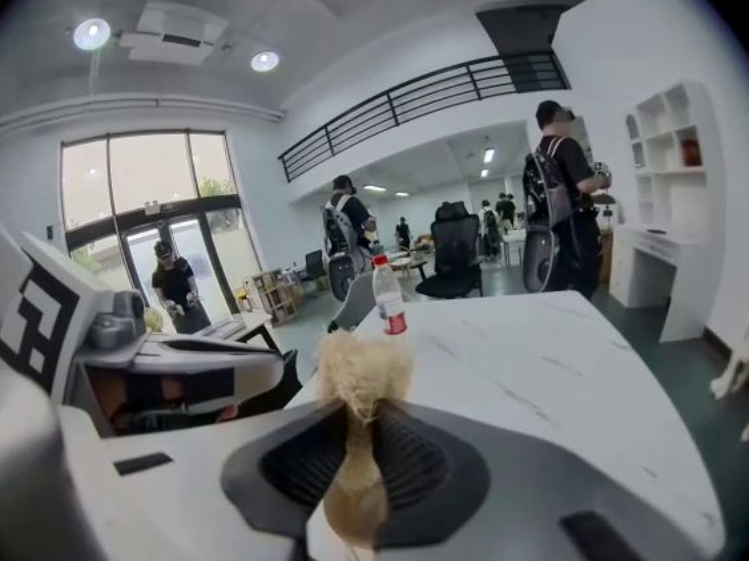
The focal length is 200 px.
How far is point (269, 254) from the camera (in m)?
4.090
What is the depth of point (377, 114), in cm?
296.6
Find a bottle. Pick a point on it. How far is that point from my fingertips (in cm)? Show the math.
Where the fingertips would meet: pixel (351, 393), depth ~ 10.7 cm
Bottle: pixel (390, 298), depth ~ 44.3 cm
Forward = object depth - fingertip depth = 44.3 - 10.7 = 33.6 cm
Right of the fingertips ~ 6.7 cm
Down from the fingertips ~ -5.4 cm
Total distance = sqrt(forward**2 + right**2 + down**2) = sqrt(33.6**2 + 6.7**2 + (-5.4)**2) = 34.7 cm
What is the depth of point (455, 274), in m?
1.881
